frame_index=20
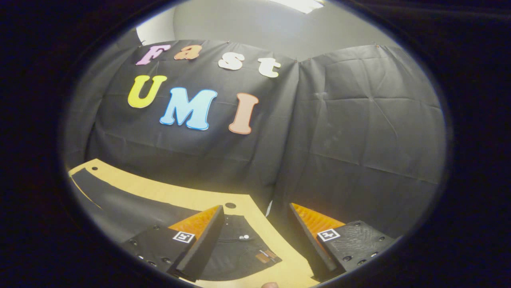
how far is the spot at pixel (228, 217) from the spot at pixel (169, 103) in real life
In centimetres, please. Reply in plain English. Close to 89.9 centimeters.
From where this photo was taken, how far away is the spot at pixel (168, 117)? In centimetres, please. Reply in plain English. Depth: 74.3 centimeters.
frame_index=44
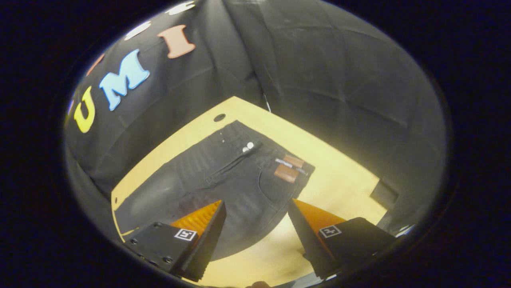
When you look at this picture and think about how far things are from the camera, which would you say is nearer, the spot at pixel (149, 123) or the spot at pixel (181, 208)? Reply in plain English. I'd say the spot at pixel (181, 208).
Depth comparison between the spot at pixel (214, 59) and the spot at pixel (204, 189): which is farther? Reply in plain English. The spot at pixel (214, 59) is further away.
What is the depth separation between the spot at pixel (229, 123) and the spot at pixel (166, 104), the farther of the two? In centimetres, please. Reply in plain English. It's 16.6 centimeters farther away.
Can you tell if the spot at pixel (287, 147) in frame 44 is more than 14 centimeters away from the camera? Yes.
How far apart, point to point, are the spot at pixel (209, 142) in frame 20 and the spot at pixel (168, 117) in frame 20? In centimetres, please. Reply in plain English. Looks like 37.4 centimeters.
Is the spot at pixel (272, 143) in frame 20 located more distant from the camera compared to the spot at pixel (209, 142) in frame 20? Yes.
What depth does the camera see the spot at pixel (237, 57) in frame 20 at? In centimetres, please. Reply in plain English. Roughly 85.1 centimeters.
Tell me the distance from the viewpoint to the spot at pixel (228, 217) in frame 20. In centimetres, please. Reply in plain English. 45.7 centimeters.
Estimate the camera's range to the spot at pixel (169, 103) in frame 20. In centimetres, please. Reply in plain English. That's 72.9 centimeters.
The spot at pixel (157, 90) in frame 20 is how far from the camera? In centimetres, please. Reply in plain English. 68.0 centimeters from the camera.
